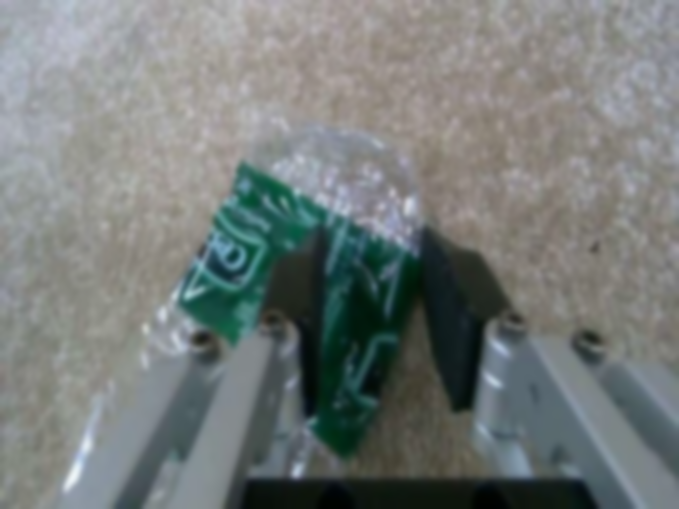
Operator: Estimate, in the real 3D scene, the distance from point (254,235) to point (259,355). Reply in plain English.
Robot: Roughly 62 mm in a straight line.
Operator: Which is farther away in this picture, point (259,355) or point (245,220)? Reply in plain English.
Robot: Point (245,220) is further away.
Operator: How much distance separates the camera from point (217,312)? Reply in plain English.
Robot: Around 128 mm.
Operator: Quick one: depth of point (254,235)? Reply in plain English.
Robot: 131 mm, roughly.
